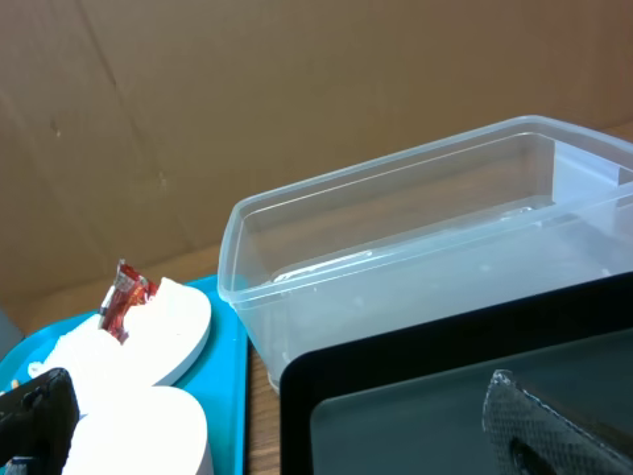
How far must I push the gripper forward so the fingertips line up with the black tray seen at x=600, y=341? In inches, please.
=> 6.5
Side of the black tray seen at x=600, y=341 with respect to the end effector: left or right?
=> right
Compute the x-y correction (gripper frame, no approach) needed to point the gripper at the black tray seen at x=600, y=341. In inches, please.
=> right: 8.7 / down: 4.5
